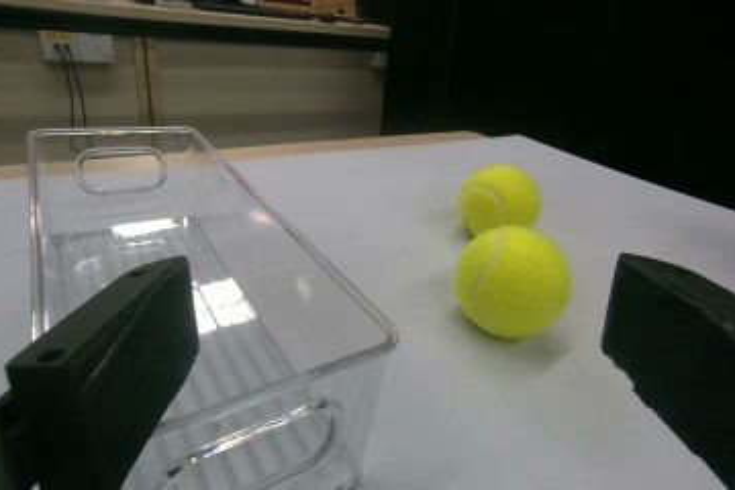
Looking at this photo, what's the depth of the tennis ball seen at (513, 276)? (in cm) Tell me briefly.
It's about 23.7 centimeters away.
Test: the tennis ball seen at (513, 276) width greater than 10 centimeters?
No
